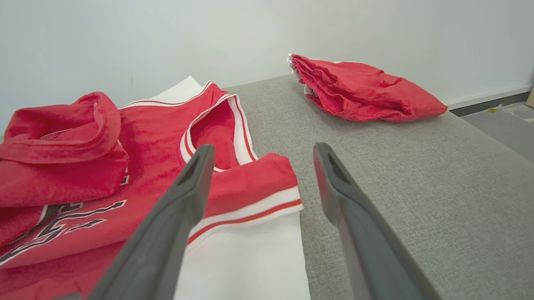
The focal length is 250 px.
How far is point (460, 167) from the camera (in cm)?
23.3
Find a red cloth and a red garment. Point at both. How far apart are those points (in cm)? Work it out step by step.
Red cloth: at (356, 93), depth ≈ 27.9 cm
Red garment: at (46, 265), depth ≈ 16.7 cm
Gap across the image ≈ 28.8 cm
Depth gap = 27.9 − 16.7 = 11.2 cm
Straight-line distance = √(gap across the image² + depth gap²) = √(28.8² + 11.2²) = 30.9 cm
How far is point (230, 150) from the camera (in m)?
0.26
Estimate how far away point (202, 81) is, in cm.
61.2
